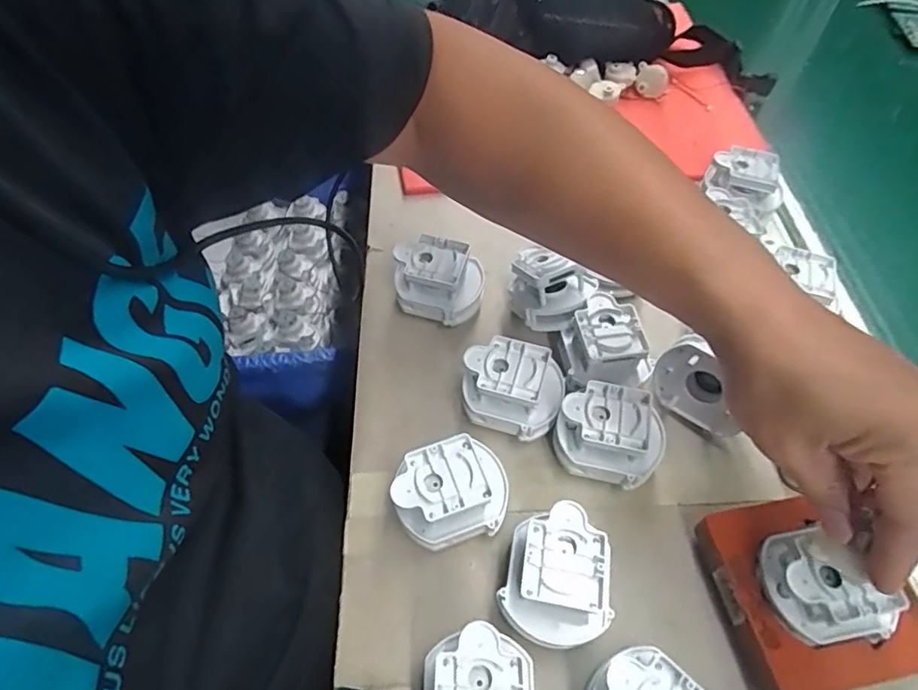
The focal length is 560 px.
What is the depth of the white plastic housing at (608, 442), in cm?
37.7
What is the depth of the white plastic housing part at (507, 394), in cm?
39.2
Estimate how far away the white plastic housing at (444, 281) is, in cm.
45.3
